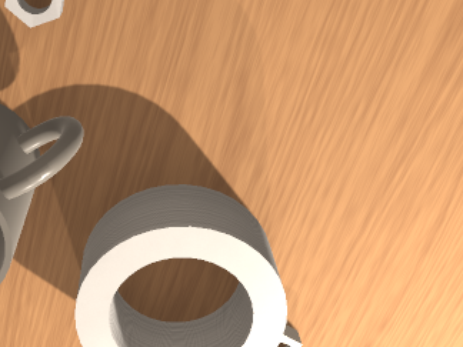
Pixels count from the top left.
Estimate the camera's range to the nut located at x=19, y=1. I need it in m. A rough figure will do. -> 0.32 m
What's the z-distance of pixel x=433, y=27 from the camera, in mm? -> 359 mm
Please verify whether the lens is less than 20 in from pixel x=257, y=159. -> yes
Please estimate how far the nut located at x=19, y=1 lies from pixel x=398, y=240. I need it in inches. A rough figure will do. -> 10 in
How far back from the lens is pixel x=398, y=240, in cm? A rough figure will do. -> 41 cm
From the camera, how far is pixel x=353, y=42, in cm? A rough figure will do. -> 36 cm
